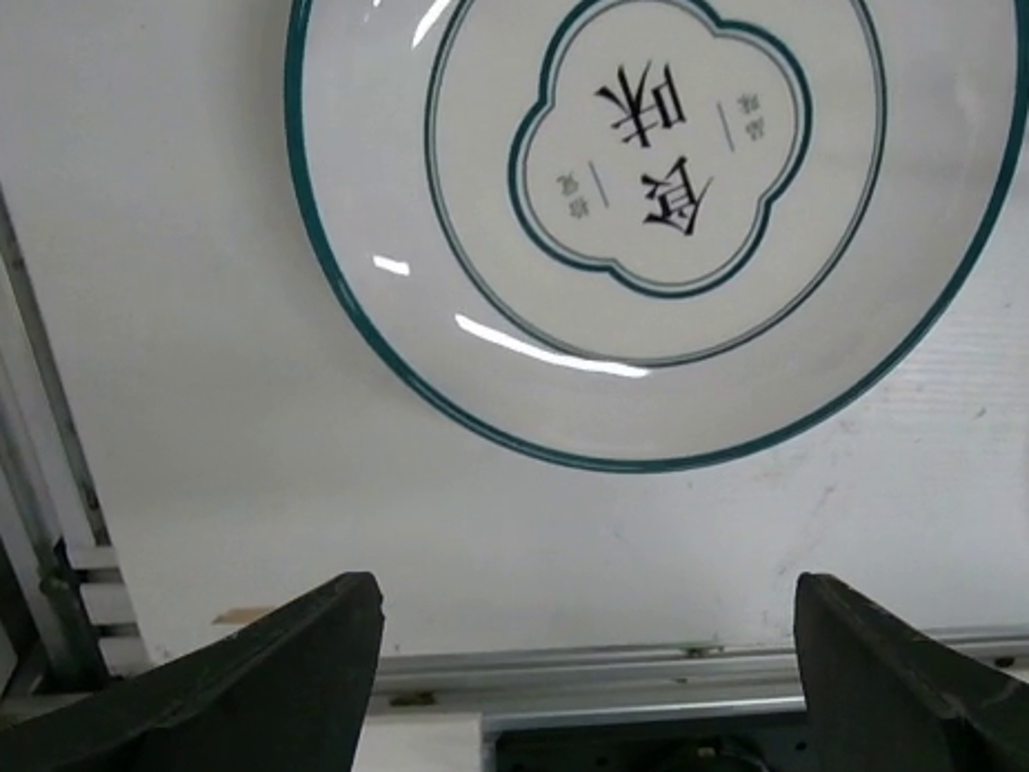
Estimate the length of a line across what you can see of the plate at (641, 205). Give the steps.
Real size ≈ 19.8 cm
Edge pixels: (301, 211), (998, 211)
Apparent size = 998 - 301 = 697 px
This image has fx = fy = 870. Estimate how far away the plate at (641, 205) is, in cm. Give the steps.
Distance = focal length · real size / apparent size = 870 · 19.8 / 697 = 24.7 cm
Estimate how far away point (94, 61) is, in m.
0.228
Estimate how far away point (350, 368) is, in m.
0.287
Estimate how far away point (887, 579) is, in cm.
38.0
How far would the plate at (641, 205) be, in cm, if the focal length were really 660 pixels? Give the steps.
Distance = focal length · real size / apparent size = 660 · 19.8 / 697 = 18.7 cm
